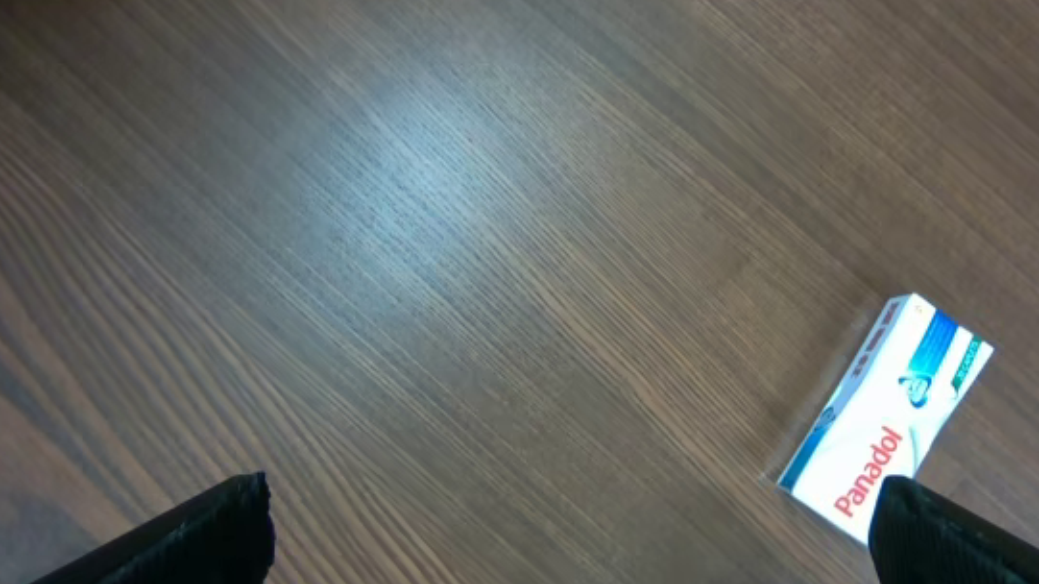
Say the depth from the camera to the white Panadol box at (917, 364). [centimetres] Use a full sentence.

From where the picture was taken, the white Panadol box at (917, 364) is about 30.9 cm away.

